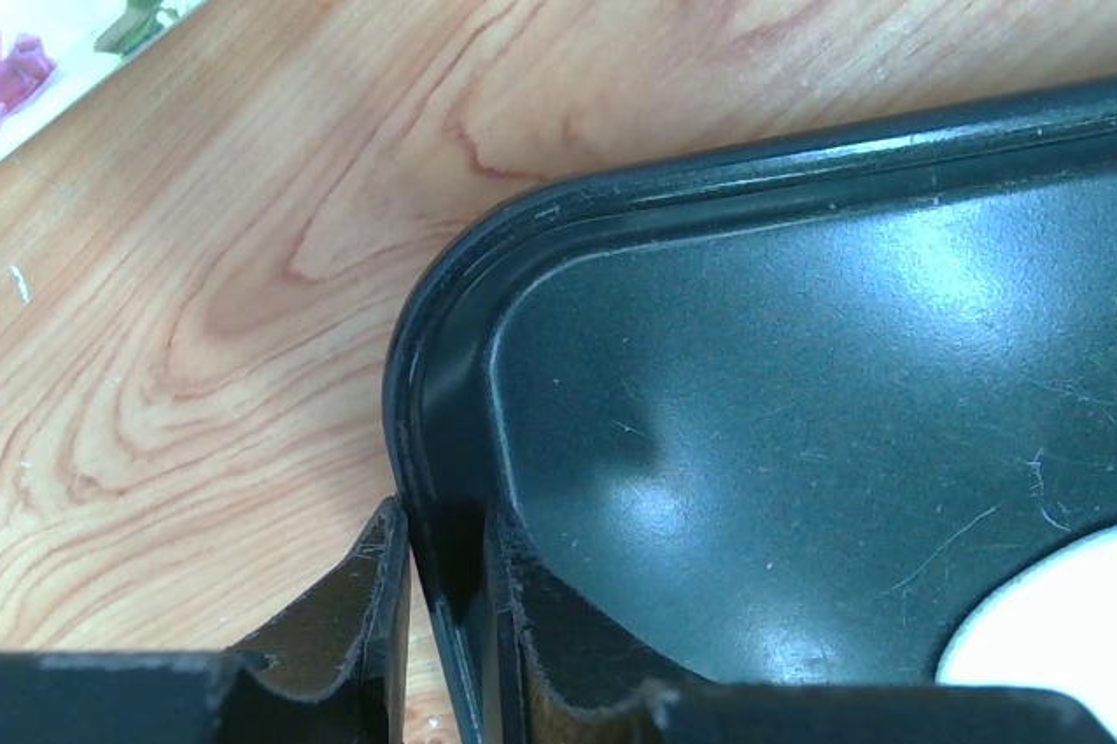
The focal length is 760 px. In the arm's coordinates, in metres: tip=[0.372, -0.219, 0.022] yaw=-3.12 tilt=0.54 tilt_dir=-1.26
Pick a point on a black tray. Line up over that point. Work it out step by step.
Black tray: pixel (783, 380)
Spot straight below the gripper: (452, 503)
Offset right in the picture ≈ 0.061 m
Offset up in the picture ≈ 0.029 m
Picture right, in the arm's axes = (cos(yaw), sin(yaw)) = (cos(-3.12), sin(-3.12)) = (-1.000, -0.022)
Picture up, in the arm's axes = (-sin(yaw), cos(yaw)) = (0.022, -1.000)
Move = offset right × picture right + offset up × picture up = 0.061 × (-1.000, -0.022) + 0.029 × (0.022, -1.000) = (-0.060, -0.030) m
New position = tip + move = (0.372, -0.219) + (-0.060, -0.030) = (0.312, -0.249) m
Distance to move = √((-0.060)² + (-0.030)²) = 0.067 m
Already lined up (within 0.02 m)? 0.067 ≥ 0.02, so no
